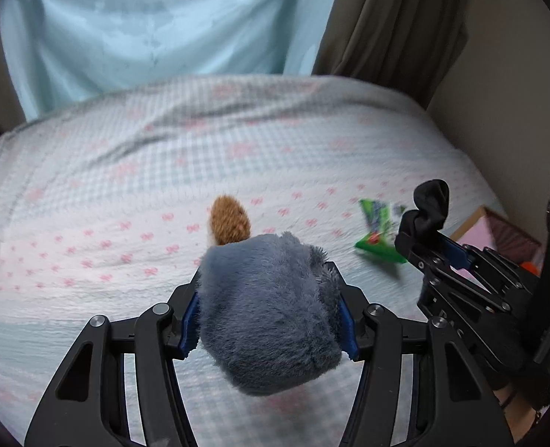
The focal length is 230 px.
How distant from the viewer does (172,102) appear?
0.373m

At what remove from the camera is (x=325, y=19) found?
51.8 centimetres

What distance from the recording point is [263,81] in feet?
1.420

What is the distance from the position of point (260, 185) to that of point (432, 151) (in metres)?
0.501

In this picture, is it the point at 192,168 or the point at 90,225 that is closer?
the point at 90,225

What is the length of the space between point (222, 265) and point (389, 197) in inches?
13.93

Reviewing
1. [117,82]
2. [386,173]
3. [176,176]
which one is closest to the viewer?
[176,176]

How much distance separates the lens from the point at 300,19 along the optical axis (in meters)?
0.558

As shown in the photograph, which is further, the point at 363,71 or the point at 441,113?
the point at 441,113

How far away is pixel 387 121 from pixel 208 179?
0.488 metres

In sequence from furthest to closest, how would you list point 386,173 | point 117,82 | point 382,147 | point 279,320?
point 117,82, point 382,147, point 386,173, point 279,320

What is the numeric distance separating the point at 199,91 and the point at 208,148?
15.3 centimetres

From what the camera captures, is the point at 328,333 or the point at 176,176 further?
the point at 176,176

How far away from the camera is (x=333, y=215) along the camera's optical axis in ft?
1.046

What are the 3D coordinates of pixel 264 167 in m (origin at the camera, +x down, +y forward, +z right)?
(-0.087, 0.348, -0.015)

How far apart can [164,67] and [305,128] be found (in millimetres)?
570

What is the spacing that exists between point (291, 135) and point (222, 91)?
0.561 ft

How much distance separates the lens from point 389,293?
0.263 meters

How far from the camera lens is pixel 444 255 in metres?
0.148

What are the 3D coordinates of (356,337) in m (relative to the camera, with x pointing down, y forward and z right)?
(0.039, 0.068, 0.028)

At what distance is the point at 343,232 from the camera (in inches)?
12.03

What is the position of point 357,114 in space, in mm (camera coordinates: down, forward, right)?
(-266, 493, 206)

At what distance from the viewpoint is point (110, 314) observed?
0.614ft
